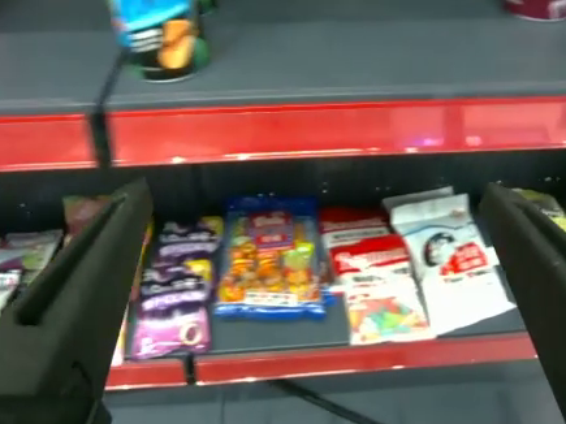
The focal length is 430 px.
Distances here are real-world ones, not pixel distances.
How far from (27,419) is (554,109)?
0.38 m

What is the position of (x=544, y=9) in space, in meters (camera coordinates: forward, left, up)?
(0.417, -0.257, 0.198)

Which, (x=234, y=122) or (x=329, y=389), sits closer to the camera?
(x=234, y=122)

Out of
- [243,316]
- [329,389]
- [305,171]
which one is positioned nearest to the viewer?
[243,316]

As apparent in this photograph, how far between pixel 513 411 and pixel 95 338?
1097 millimetres

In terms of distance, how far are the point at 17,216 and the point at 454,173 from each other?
80.2 cm

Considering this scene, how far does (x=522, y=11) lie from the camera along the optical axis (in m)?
0.43

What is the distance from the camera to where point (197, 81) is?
1.104ft

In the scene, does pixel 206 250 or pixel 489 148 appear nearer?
pixel 489 148

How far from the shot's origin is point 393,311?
24.88 inches

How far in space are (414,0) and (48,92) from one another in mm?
373

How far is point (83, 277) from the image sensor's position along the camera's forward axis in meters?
0.09

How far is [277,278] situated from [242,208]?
152mm

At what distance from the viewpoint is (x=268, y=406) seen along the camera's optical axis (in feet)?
3.03

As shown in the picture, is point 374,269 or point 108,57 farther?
point 374,269

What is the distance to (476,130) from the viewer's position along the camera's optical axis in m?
0.33

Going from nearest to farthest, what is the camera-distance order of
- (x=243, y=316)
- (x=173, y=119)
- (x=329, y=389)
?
(x=173, y=119), (x=243, y=316), (x=329, y=389)

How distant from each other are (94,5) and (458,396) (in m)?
1.00

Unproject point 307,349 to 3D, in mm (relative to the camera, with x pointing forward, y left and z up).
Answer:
(607, -36, -196)

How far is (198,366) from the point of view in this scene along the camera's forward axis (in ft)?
1.97

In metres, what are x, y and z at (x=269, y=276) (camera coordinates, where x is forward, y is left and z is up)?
(0.656, 0.019, -0.100)

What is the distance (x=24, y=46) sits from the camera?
387mm

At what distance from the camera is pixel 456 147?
1.085 feet
